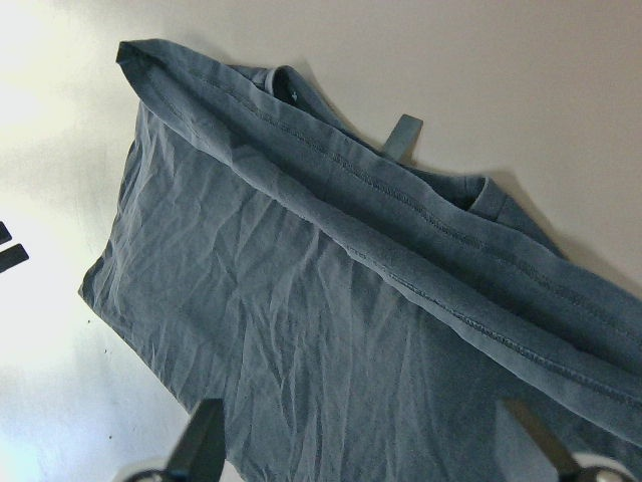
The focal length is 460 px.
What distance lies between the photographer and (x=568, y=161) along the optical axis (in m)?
0.273

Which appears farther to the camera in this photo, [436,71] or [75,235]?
[75,235]

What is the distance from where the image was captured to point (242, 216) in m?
0.435

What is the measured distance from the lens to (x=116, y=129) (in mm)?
565

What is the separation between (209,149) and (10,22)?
0.525 metres

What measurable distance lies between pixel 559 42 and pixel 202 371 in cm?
42.9

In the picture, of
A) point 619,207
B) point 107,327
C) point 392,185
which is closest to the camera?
point 619,207

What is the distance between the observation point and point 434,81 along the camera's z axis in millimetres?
319

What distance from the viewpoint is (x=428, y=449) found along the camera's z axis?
12.91 inches

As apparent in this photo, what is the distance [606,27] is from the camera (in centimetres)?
25.8

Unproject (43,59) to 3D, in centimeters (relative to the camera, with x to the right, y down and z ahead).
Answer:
(-39.6, -25.5, 65.8)

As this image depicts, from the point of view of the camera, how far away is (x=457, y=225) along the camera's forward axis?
30.7 cm

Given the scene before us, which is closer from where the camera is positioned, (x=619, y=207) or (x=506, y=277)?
(x=619, y=207)

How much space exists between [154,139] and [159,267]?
141 millimetres

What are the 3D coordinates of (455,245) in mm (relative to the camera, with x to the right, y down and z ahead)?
(89, 4, 310)

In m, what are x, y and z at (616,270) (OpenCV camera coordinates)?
(0.166, 0.018, 0.261)

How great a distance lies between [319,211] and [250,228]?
0.095 m

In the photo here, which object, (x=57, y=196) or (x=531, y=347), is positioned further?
(x=57, y=196)

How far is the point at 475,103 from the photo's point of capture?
0.303 m

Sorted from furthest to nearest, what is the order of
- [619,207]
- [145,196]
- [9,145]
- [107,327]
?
[9,145]
[107,327]
[145,196]
[619,207]

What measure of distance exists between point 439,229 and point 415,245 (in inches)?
0.84

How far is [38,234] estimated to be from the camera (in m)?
0.722

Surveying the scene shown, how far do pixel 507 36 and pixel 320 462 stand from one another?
35.1 centimetres
